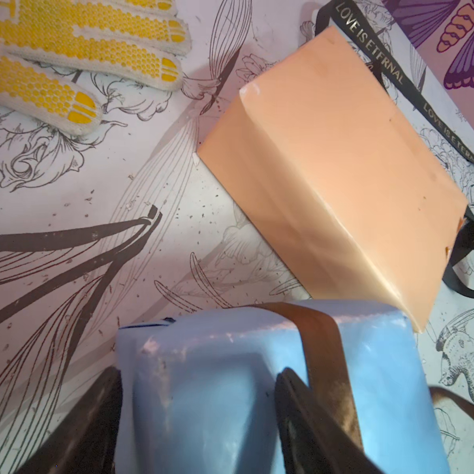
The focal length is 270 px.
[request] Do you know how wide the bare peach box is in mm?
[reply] 166 millimeters.
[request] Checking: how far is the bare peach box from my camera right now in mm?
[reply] 156 millimeters.
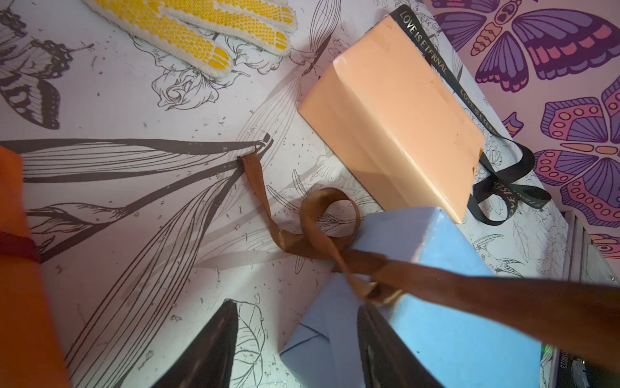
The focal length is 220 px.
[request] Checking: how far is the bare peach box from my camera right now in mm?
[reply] 179 millimeters.
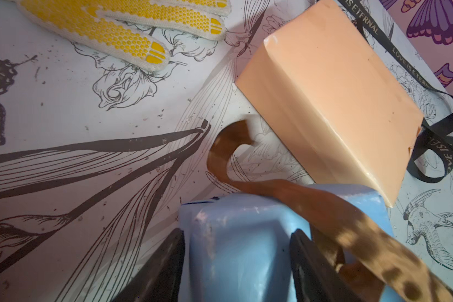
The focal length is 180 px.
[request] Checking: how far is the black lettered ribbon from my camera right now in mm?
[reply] 289 millimeters.
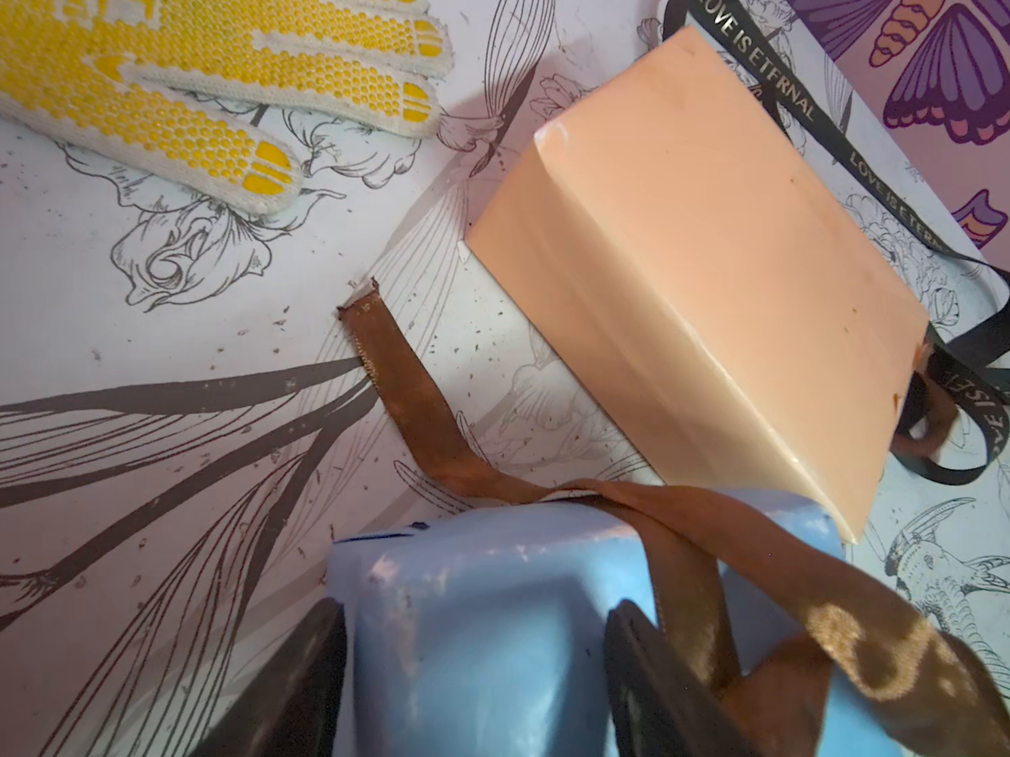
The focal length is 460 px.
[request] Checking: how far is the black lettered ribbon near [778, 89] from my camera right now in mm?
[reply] 338 millimeters.
